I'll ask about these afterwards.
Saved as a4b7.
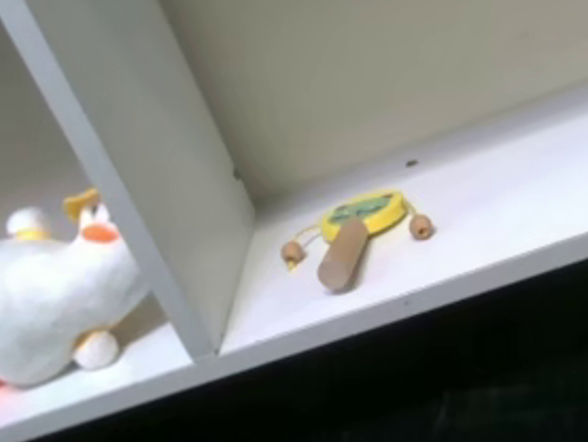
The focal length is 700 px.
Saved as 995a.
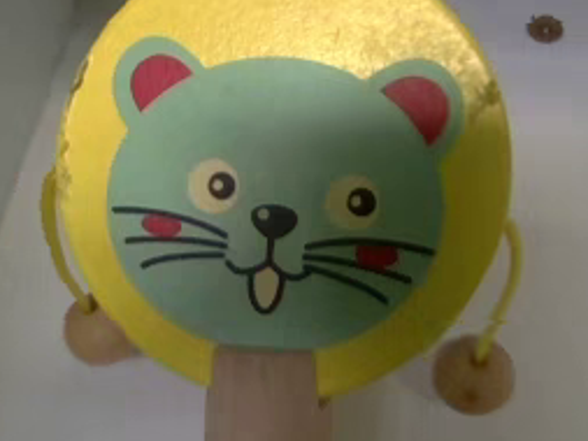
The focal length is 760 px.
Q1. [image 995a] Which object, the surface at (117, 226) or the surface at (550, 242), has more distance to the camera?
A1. the surface at (550, 242)

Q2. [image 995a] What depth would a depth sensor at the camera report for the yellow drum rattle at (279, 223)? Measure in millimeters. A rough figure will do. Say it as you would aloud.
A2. seventy-nine millimetres

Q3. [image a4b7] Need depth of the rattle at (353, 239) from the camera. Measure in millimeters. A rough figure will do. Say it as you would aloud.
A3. three hundred sixty-one millimetres

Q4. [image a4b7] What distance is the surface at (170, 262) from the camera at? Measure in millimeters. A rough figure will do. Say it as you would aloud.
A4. three hundred fifteen millimetres

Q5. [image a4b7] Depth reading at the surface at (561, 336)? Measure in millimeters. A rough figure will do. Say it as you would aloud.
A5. three hundred sixty-nine millimetres

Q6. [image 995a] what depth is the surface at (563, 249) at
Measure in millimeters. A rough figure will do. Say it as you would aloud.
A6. one hundred fifty millimetres

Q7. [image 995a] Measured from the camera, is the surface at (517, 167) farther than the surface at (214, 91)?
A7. yes

